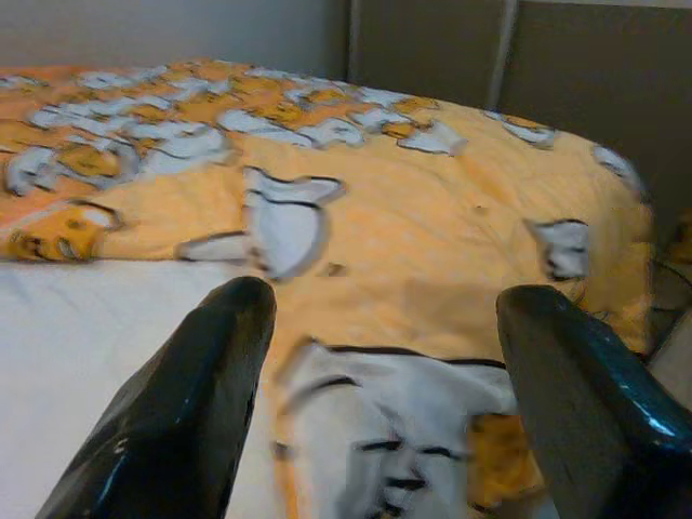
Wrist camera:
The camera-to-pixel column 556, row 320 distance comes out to 8.0 centimeters.
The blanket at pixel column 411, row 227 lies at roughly 40.1 centimeters from the camera.
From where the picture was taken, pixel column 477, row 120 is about 80.3 centimeters away.
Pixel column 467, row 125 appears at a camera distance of 76.6 centimeters.
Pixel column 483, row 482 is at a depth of 40.1 centimeters.
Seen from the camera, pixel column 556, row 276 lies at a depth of 44.6 centimeters.
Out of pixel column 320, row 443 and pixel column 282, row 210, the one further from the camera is pixel column 282, row 210.
